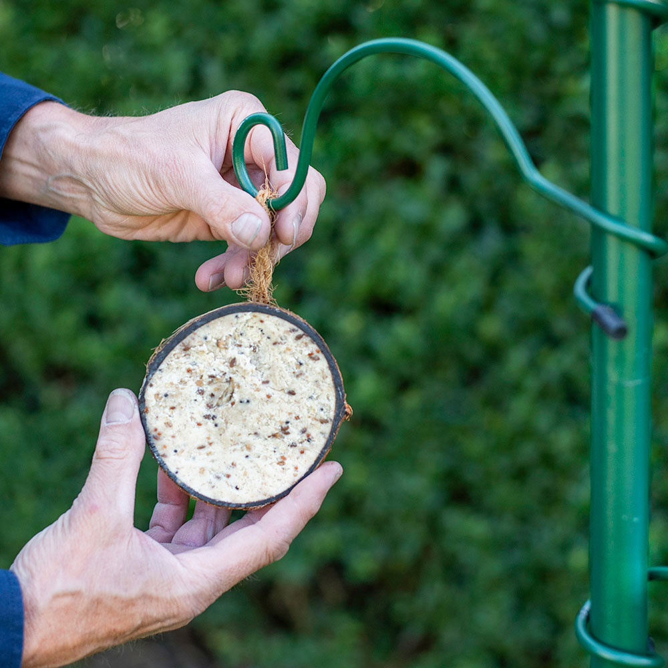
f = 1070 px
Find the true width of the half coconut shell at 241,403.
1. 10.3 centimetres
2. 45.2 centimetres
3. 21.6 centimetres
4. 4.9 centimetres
1. 10.3 centimetres
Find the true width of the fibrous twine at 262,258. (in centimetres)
1.4 centimetres.
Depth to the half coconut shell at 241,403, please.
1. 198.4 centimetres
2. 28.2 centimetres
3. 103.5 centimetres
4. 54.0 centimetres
4. 54.0 centimetres
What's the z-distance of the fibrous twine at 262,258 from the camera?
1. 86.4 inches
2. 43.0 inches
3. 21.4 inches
3. 21.4 inches
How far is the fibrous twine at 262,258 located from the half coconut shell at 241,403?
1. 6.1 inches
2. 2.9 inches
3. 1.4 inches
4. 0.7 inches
2. 2.9 inches
